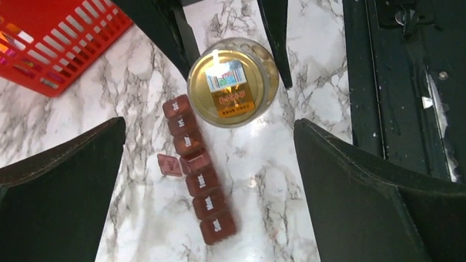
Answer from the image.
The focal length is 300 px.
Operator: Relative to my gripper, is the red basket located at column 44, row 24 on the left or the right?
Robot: left
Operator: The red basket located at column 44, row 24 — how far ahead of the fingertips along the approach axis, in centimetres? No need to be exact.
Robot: 26 centimetres
